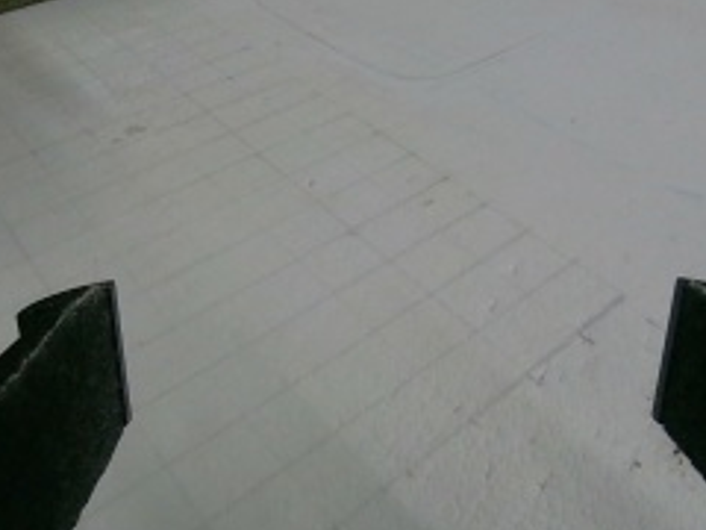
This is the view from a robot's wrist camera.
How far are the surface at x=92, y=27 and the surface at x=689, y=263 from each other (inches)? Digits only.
12.0
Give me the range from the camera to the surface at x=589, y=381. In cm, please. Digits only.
18.3
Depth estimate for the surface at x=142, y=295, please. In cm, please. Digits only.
20.2
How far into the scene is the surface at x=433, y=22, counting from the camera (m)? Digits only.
0.345
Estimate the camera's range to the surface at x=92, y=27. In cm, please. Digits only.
33.7
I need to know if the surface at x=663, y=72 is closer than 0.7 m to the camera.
Yes
